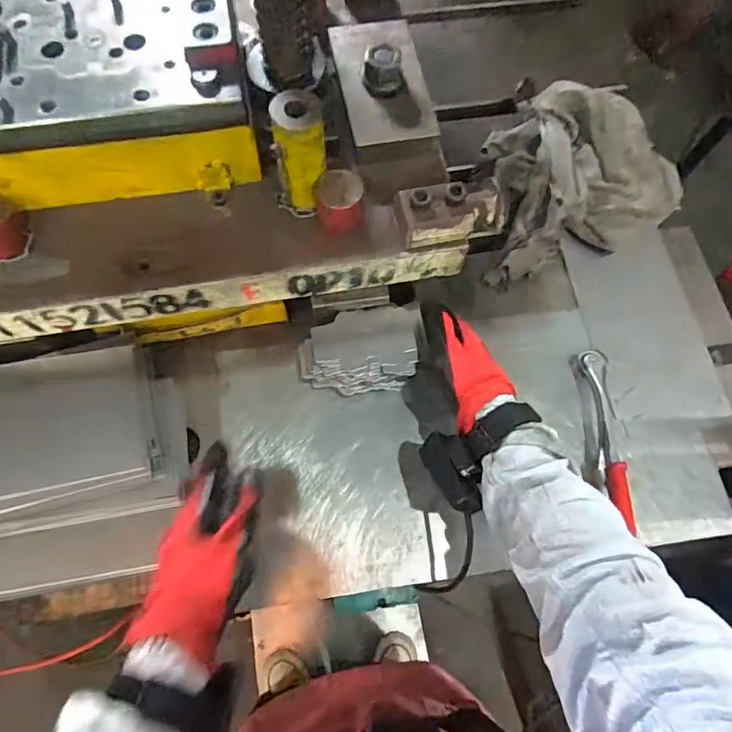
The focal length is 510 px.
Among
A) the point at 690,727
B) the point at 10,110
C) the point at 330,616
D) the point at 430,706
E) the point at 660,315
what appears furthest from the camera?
the point at 330,616

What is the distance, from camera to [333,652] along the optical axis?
118.9 cm

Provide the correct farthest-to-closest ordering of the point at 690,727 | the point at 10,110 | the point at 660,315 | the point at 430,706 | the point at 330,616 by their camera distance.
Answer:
the point at 330,616 > the point at 660,315 > the point at 430,706 > the point at 10,110 > the point at 690,727

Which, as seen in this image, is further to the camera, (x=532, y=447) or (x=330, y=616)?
(x=330, y=616)

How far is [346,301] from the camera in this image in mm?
496

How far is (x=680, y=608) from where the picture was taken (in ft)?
0.973

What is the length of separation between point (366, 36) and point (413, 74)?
7.7 cm

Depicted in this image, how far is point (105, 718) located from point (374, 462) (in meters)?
0.296

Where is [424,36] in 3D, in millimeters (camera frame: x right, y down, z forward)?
(82, -462, 725)

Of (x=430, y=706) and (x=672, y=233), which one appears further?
(x=672, y=233)

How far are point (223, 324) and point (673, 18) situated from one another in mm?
2295

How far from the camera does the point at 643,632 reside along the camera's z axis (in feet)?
0.975

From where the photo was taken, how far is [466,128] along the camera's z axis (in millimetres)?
708

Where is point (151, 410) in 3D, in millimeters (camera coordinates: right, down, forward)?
(-212, 44, 509)

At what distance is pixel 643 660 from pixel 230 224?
0.442 meters

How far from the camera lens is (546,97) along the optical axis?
630 millimetres

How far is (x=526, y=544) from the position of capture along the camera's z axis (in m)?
0.360

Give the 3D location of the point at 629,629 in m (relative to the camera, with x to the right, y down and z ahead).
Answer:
(0.155, 0.155, 0.301)

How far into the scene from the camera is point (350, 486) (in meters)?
0.513

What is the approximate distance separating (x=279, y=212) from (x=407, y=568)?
35.4cm

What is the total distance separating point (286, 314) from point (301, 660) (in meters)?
0.971

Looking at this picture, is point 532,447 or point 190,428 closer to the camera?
point 532,447

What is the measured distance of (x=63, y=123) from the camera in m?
0.398
